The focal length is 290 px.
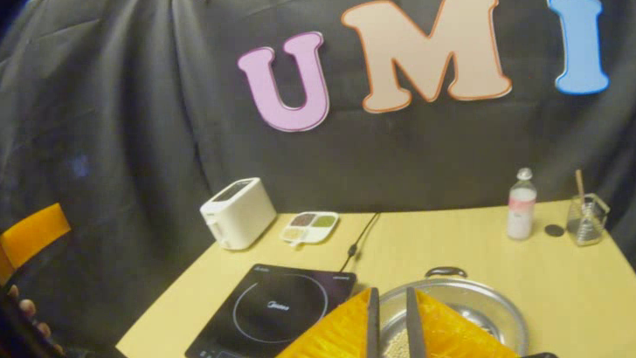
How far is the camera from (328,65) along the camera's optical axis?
0.677 m

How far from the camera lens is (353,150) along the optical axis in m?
0.772

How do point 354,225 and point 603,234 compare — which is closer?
point 603,234

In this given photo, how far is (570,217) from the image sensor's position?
47.2 cm

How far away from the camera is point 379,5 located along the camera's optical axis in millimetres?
552

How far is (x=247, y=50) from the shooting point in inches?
28.32

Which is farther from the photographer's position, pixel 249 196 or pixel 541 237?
pixel 249 196

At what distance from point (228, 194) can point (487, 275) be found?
0.771 metres

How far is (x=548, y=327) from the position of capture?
0.965 feet

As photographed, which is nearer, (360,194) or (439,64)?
(439,64)

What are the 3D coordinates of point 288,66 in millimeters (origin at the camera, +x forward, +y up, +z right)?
(700, 337, -93)

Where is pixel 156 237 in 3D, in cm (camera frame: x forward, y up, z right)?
(89.4, -23.6, -61.0)

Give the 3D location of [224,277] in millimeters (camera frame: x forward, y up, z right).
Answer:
(698, -295, -268)

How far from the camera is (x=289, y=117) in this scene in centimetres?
77.1

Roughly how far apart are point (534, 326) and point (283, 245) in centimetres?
66.8

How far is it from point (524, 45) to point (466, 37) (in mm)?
149

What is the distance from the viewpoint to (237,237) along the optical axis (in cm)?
77.1

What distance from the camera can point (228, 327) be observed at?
45.1cm

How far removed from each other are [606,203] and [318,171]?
0.942 meters

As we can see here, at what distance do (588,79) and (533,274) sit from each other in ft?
1.906

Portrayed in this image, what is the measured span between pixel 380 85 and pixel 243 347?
714 millimetres
